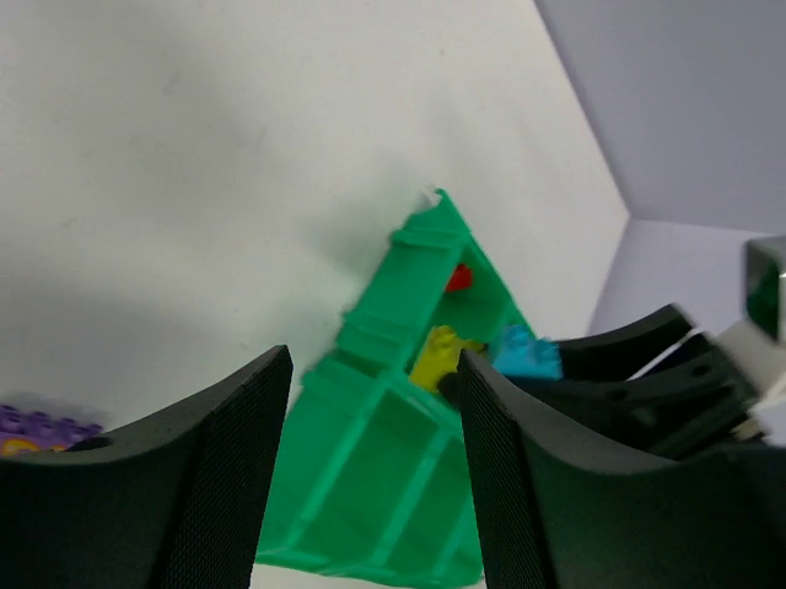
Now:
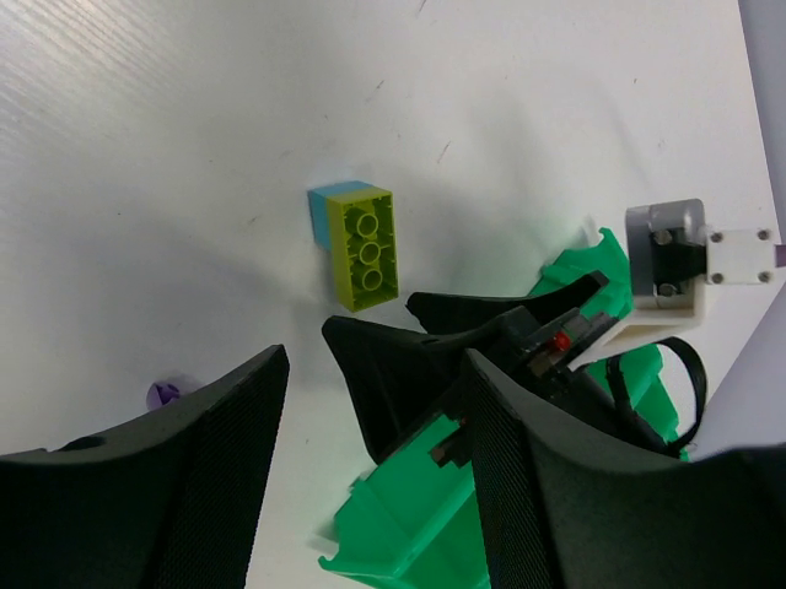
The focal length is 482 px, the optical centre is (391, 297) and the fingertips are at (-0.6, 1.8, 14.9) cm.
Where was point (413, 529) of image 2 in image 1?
[301, 497]
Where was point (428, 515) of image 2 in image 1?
[311, 480]
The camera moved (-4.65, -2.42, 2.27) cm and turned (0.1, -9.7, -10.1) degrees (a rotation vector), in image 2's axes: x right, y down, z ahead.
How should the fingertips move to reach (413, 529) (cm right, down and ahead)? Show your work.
In image 1: (301, 497)
Lens distortion: small
With the camera's turn undone = (301, 497) rotated by (-0.1, 9.7, 10.1) degrees = (350, 482)
Shift in x = 350 - 413 = -63 px
Pixels from centre = 350 - 391 = -41 px
Depth = (focal length * move right - pixels from centre * move ahead) / shift = (482 * (-4.65) - (-41) * 2.27) / (-63) = (-2241.3 - (-93.07)) / (-63) = -2148.23 / (-63) = 34.1 cm
Right of the camera: about 1.6 cm
Down from the camera: about 16.6 cm
Offset = (right, down, depth) - fingertips = (1.6, 16.6, 34.1) - (-0.6, 1.8, 14.9) = (2.2, 14.8, 19.2) cm
Between the fingers? no
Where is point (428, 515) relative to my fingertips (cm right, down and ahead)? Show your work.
In image 1: (311, 480)
Lens distortion: small
With the camera's turn undone = (311, 480) rotated by (-0.1, 9.7, 10.1) degrees = (363, 468)
Shift in x = 363 - 428 = -65 px
Pixels from centre = 363 - 391 = -28 px
Depth = (focal length * move right - pixels from centre * move ahead) / shift = (482 * (-4.65) - (-28) * 2.27) / (-65) = (-2241.3 - (-63.56)) / (-65) = -2177.74 / (-65) = 33.5 cm
Right of the camera: about 2.6 cm
Down from the camera: about 15.3 cm
Offset = (right, down, depth) - fingertips = (2.6, 15.3, 33.5) - (-0.6, 1.8, 14.9) = (3.2, 13.5, 18.6) cm
Between the fingers? no
